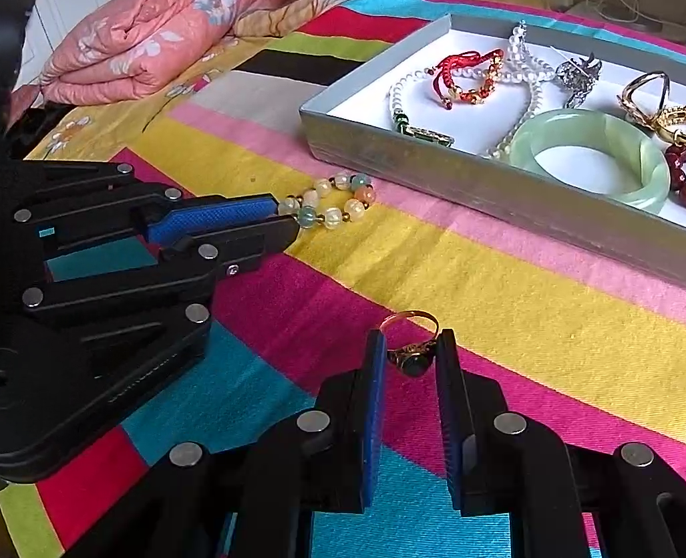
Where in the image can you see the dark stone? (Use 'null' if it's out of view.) [415, 364]
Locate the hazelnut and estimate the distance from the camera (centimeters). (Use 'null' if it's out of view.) null
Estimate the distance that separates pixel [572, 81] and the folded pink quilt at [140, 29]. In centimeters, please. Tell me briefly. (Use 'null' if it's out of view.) Straight-line distance, pixel [572, 81] to the folded pink quilt at [140, 29]: 98.4 centimeters.
